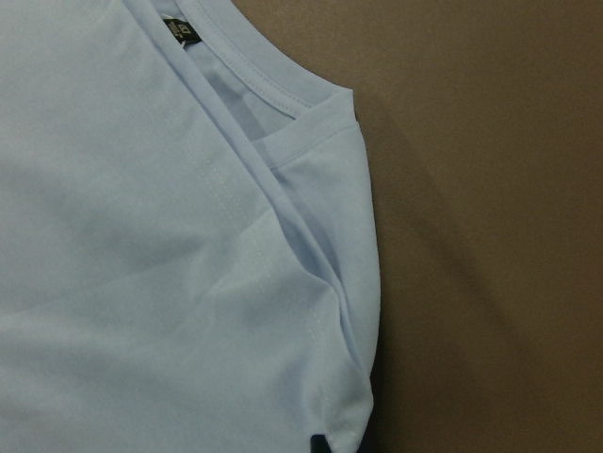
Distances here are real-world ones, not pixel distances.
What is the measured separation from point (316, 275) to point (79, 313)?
11.6 cm

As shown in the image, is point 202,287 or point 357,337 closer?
point 357,337

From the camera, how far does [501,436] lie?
6.98 inches

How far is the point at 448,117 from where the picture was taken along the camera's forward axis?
0.20 m

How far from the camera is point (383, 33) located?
0.22 m

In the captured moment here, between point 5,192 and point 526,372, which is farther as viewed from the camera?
point 5,192

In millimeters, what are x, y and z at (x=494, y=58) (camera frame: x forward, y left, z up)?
(208, -92, 79)

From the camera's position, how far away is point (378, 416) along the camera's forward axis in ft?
0.61

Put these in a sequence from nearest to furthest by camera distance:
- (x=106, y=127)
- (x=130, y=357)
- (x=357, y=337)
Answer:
(x=357, y=337) < (x=130, y=357) < (x=106, y=127)

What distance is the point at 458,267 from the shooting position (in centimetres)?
19.2

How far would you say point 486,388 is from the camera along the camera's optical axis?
0.18 m

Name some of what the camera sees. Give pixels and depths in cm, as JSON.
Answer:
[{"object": "shoulder", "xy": [330, 284], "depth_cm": 19.1}]

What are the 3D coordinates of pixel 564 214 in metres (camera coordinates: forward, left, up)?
(0.191, -0.115, 0.005)

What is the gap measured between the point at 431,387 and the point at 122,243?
158 millimetres

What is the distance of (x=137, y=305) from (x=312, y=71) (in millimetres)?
143

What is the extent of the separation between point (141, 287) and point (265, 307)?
2.44 inches

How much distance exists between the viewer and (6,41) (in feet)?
0.81

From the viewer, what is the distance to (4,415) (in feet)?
0.67
